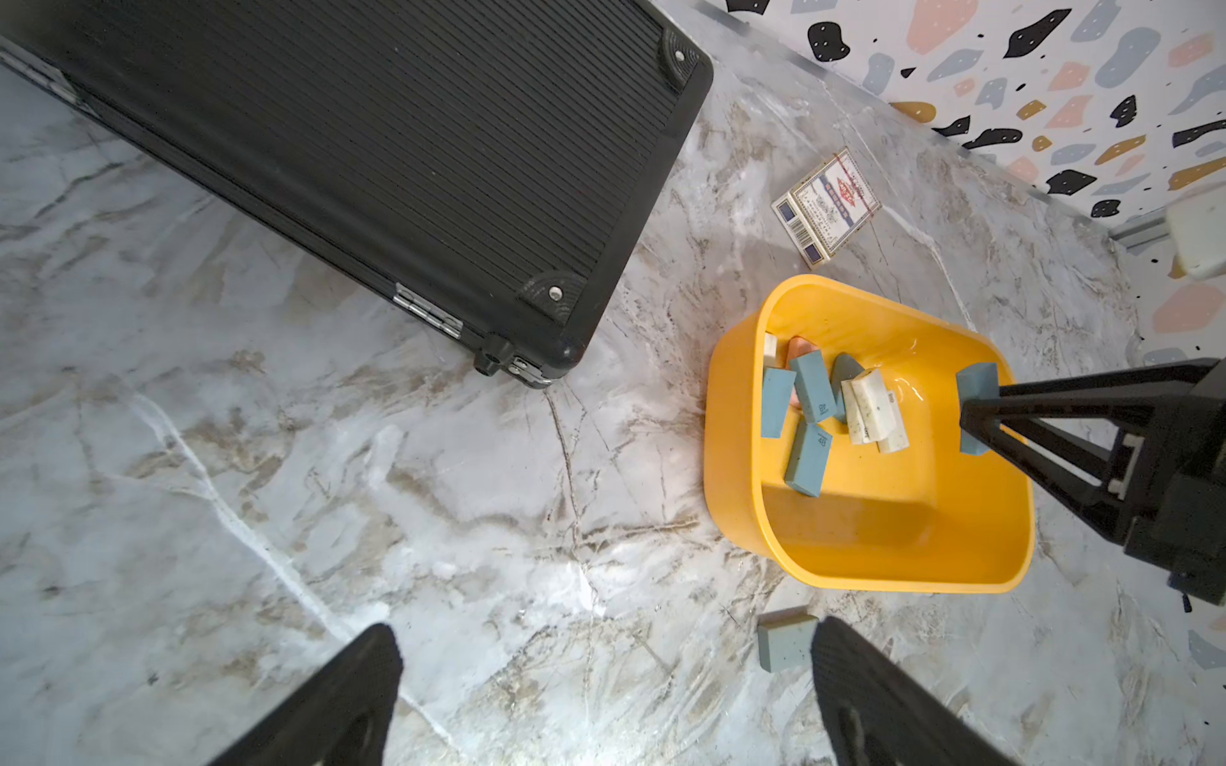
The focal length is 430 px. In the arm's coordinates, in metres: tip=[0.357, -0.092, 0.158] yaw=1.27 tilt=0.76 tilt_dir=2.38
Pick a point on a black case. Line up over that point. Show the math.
Black case: at (365, 166)
Spot straight below the gripper: (500, 555)
Offset right in the image ≈ -0.070 m
Offset up in the image ≈ 0.151 m
Image right, in the arm's axes = (cos(yaw), sin(yaw)) = (cos(1.27), sin(1.27)) = (0.296, 0.955)
Image up, in the arm's axes = (-sin(yaw), cos(yaw)) = (-0.955, 0.296)
Move = offset right × image right + offset up × image up = -0.070 × (0.296, 0.955) + 0.151 × (-0.955, 0.296) = (-0.165, -0.022) m
Goal = tip + move = (0.357, -0.092) + (-0.165, -0.022) = (0.192, -0.114) m
Distance to move = √((-0.165)² + (-0.022)²) = 0.166 m
Lined up before the move (within 0.02 m)? 0.166 ≥ 0.02, so no
